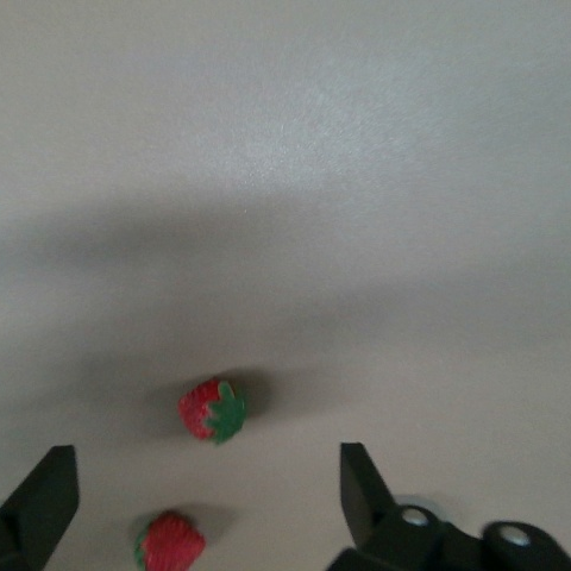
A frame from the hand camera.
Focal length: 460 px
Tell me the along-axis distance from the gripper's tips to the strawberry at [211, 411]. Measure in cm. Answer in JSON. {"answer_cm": 6.8}
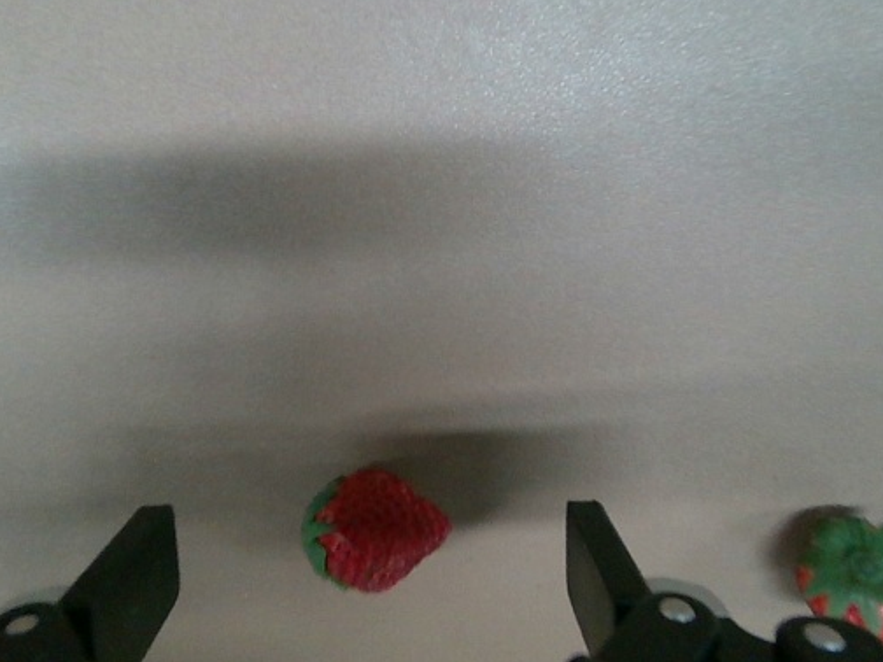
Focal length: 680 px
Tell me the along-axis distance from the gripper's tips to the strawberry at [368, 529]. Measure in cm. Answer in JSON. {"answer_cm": 1.1}
